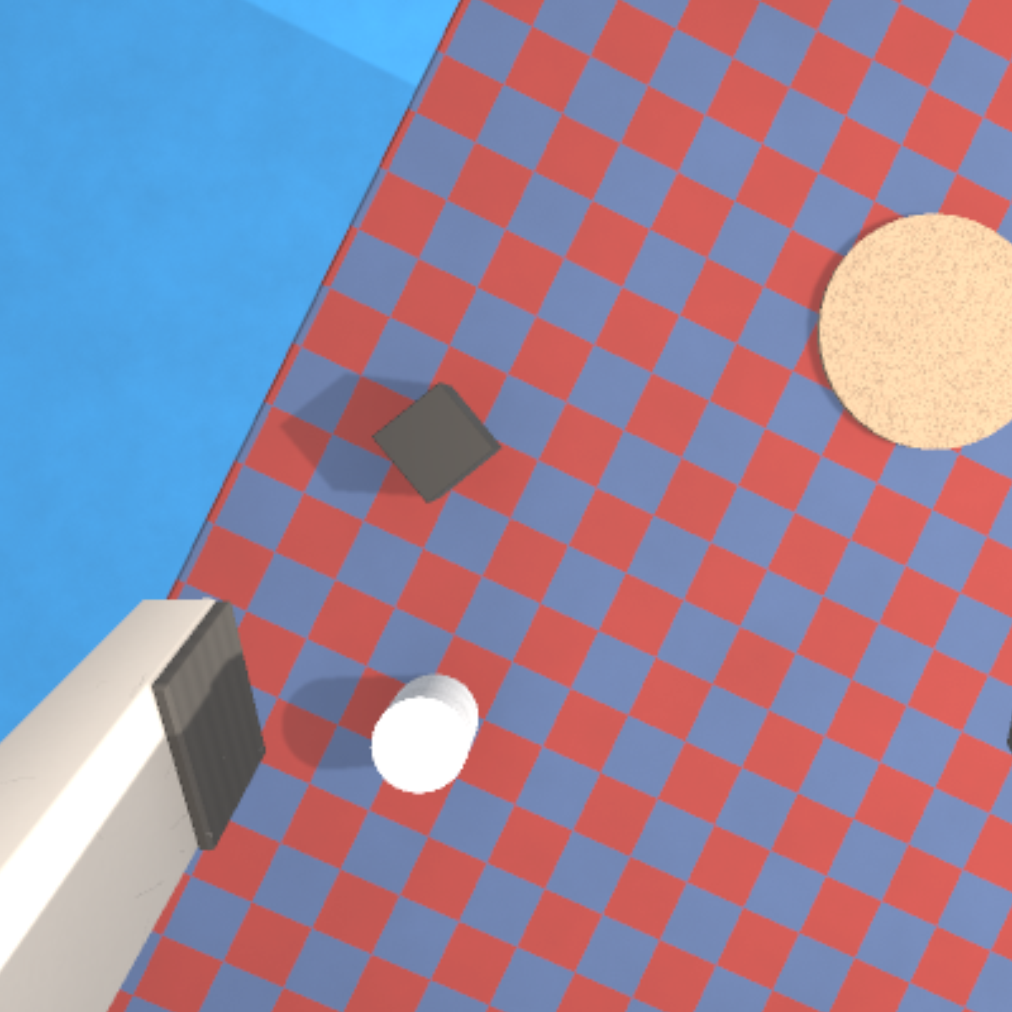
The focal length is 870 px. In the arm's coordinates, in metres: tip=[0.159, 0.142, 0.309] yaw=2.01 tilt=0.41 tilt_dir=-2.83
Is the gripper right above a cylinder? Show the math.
Cylinder: at (426, 734)
Going straight down, the gripper lands at: (600, 505)
Error right in the picture ≈ -0.066 m
Error up in the picture ≈ -0.082 m
Picture right, in the arm's axes = (cos(yaw), sin(yaw)) = (cos(2.01), sin(2.01)) = (-0.425, 0.905)
Picture up, in the arm's axes = (-sin(yaw), cos(yaw)) = (-0.905, -0.425)
Move = error right × picture right + error up × picture up = -0.066 × (-0.425, 0.905) + (-0.082) × (-0.905, -0.425) = (0.102, -0.025) m
Target = tip + move = (0.159, 0.142) + (0.102, -0.025) = (0.261, 0.117) m
Length of the move = √(0.102² + (-0.025)²) = 0.105 m
Lined up (within 0.02 m)? 0.105 ≥ 0.02, so no
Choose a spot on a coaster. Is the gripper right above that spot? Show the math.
Coaster: at (932, 332)
Going straight down, the gripper lands at: (600, 505)
Error right in the picture ≈ 0.138 m
Error up in the picture ≈ 0.071 m
Picture right, in the arm's axes = (cos(yaw), sin(yaw)) = (cos(2.01), sin(2.01)) = (-0.425, 0.905)
Picture up, in the arm's axes = (-sin(yaw), cos(yaw)) = (-0.905, -0.425)
Move = error right × picture right + error up × picture up = 0.138 × (-0.425, 0.905) + 0.071 × (-0.905, -0.425) = (-0.123, 0.095) m
Target = tip + move = (0.159, 0.142) + (-0.123, 0.095) = (0.036, 0.237) m
Length of the move = √((-0.123)² + 0.095²) = 0.155 m
Lined up (within 0.02 m)? 0.155 ≥ 0.02, so no
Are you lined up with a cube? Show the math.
Cube: at (436, 441)
Going straight down, the gripper lands at: (600, 505)
Error right in the picture ≈ -0.061 m
Error up in the picture ≈ 0.028 m
Picture right, in the arm's axes = (cos(yaw), sin(yaw)) = (cos(2.01), sin(2.01)) = (-0.425, 0.905)
Picture up, in the arm's axes = (-sin(yaw), cos(yaw)) = (-0.905, -0.425)
Move = error right × picture right + error up × picture up = -0.061 × (-0.425, 0.905) + 0.028 × (-0.905, -0.425) = (0.001, -0.067) m
Target = tip + move = (0.159, 0.142) + (0.001, -0.067) = (0.160, 0.075) m
Length of the move = √(0.001² + (-0.067)²) = 0.067 m
Lined up (within 0.02 m)? 0.067 ≥ 0.02, so no
